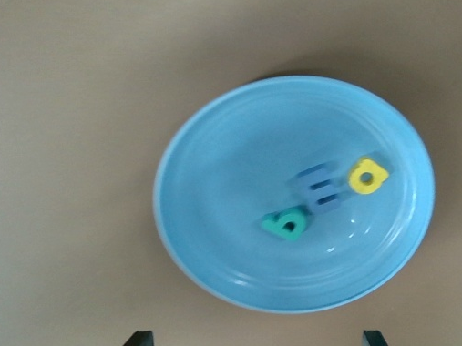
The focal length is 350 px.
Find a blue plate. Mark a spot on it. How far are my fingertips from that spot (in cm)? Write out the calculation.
Where the fingertips would meet: at (259, 338), depth ≈ 16.4 cm
Blue plate: at (215, 183), depth ≈ 25.8 cm
Ahead = object depth - fingertip depth = 25.8 - 16.4 = 9.4 cm
Right of the fingertips ≈ -3.8 cm
Down from the fingertips ≈ -7.8 cm
Total distance = sqrt(ahead^2 + right^2 + down^2) = sqrt(9.4^2 + (-3.8)^2 + (-7.8)^2) = 12.8 cm
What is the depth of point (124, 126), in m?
0.24
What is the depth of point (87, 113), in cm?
23.4
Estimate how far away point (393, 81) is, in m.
0.23
